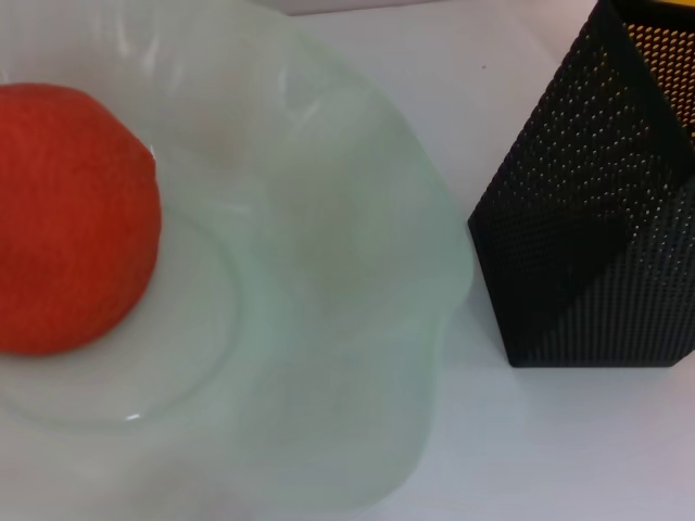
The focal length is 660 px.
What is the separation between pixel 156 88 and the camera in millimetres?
254

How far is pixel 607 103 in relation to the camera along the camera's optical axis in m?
0.20

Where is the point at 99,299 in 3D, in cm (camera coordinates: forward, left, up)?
(19.8, 7.2, -1.0)

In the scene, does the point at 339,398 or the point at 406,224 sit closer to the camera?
the point at 339,398

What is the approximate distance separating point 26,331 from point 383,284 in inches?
4.32

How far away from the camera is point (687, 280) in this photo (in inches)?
8.11

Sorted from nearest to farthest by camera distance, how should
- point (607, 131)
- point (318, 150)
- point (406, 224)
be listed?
point (607, 131) → point (406, 224) → point (318, 150)

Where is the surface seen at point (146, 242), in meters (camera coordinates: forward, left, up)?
(0.211, 0.062, 0.007)

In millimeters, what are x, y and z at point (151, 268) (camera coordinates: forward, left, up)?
(223, 63, -2)

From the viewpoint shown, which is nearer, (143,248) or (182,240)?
(143,248)

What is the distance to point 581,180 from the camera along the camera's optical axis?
204 mm

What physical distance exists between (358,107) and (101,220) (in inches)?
4.10

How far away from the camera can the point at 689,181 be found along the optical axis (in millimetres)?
168

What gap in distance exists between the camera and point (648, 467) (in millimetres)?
240

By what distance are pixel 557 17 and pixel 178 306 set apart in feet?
1.00

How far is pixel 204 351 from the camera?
224 mm

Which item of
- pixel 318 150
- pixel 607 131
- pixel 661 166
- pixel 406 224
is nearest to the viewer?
pixel 661 166

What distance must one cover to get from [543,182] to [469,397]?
8.1cm

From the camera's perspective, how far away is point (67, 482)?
0.19 m

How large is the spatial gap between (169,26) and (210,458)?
15.7 centimetres

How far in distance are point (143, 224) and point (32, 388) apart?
0.199 ft

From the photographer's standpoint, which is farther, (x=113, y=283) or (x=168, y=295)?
(x=168, y=295)

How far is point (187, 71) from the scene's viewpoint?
0.25 metres
